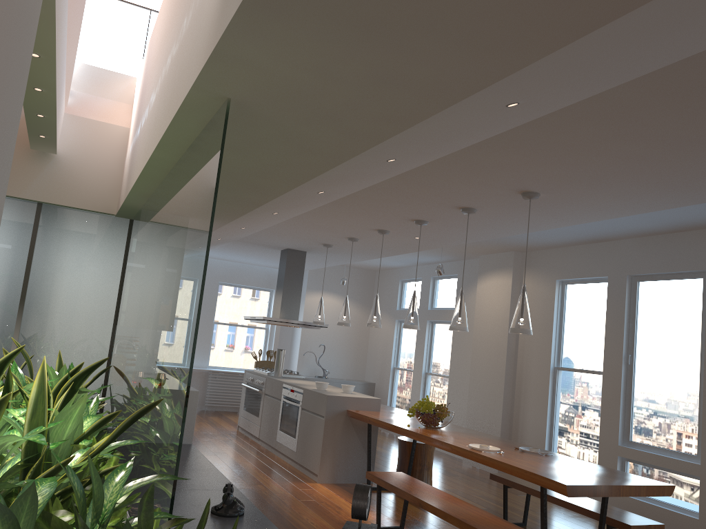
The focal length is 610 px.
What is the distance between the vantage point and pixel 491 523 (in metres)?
3.62

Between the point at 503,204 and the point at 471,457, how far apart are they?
6.17ft

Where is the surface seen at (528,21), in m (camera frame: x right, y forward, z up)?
(0.48, 1.68, 0.67)

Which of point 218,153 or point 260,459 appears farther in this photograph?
point 260,459

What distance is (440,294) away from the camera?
9301 mm

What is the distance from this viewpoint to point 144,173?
152 inches

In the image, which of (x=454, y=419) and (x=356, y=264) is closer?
(x=454, y=419)

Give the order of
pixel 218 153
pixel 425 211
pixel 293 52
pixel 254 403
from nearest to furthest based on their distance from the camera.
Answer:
pixel 293 52, pixel 218 153, pixel 425 211, pixel 254 403

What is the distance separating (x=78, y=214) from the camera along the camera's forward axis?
216 inches

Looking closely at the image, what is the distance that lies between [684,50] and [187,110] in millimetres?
1959

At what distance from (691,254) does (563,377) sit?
1981 mm

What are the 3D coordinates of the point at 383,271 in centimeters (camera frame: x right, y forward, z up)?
(55, 1090, -12)

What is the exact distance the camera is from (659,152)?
3255 millimetres

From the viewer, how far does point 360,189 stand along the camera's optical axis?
4.69 m

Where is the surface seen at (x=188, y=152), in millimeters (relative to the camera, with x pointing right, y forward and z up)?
(-855, 3180, 583)

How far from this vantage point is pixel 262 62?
2110 millimetres

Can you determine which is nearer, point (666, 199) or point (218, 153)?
point (218, 153)

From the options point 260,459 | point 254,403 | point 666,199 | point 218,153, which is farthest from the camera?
point 254,403

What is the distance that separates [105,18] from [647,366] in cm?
688

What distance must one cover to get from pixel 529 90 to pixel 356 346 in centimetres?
886

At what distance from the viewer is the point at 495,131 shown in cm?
312

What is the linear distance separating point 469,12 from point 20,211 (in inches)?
190

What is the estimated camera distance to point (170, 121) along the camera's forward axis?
2842 mm
